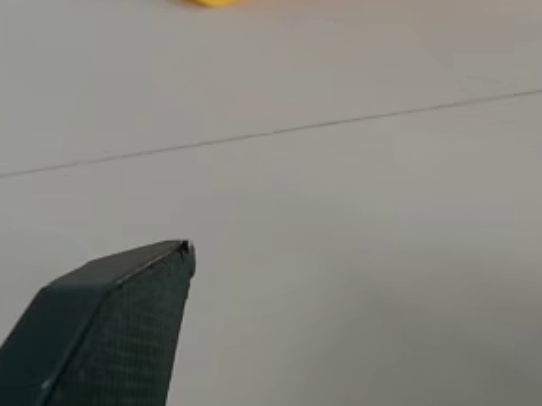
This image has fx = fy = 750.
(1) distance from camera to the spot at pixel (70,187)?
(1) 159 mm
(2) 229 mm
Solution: 2
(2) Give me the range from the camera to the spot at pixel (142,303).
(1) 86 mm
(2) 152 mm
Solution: 1
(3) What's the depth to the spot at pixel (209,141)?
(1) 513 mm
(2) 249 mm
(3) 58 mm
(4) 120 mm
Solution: 2
